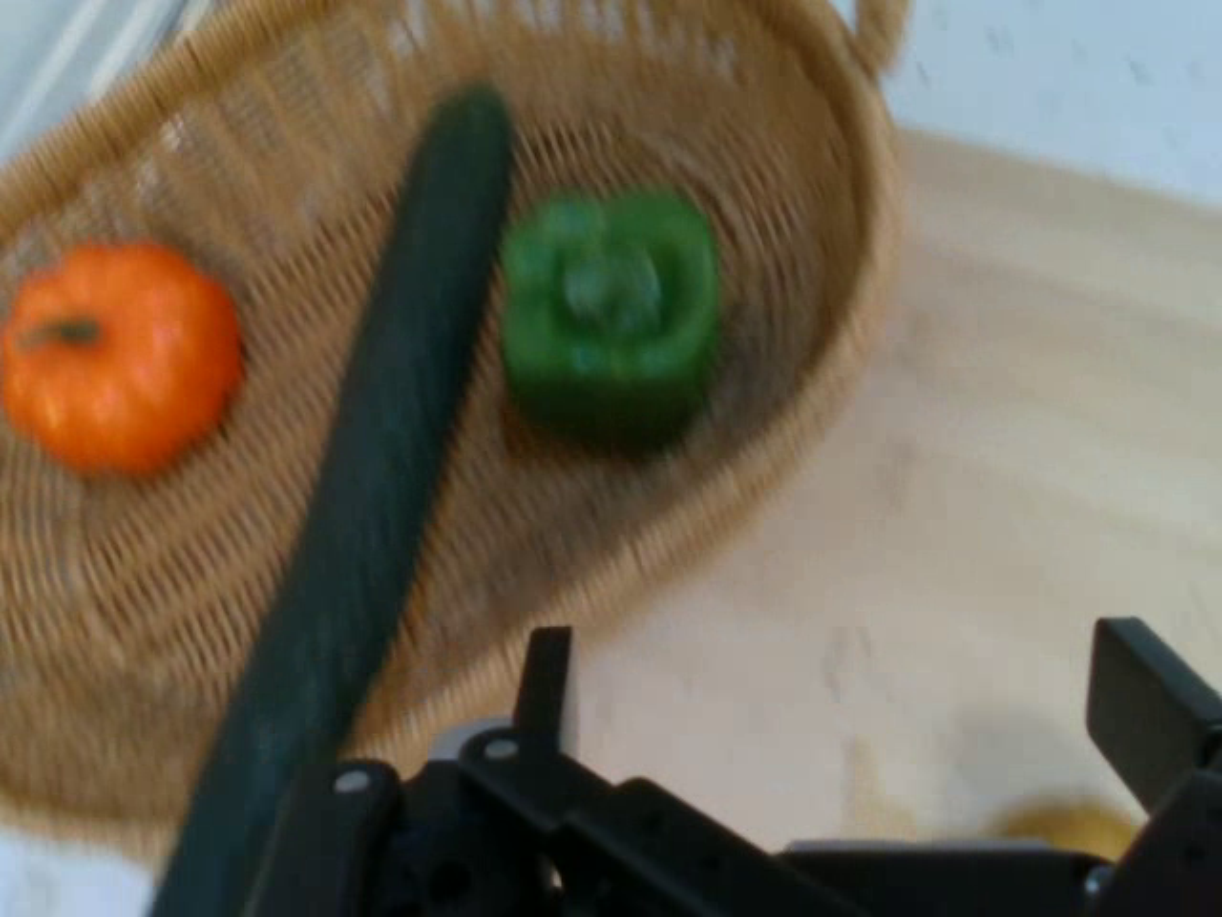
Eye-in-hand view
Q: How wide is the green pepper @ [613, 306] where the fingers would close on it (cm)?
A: Around 6.2 cm.
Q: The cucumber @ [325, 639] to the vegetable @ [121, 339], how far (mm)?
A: Around 143 mm.
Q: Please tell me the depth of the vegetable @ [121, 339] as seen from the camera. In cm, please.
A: Around 38.7 cm.
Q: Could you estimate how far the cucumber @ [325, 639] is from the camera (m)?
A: Around 0.315 m.
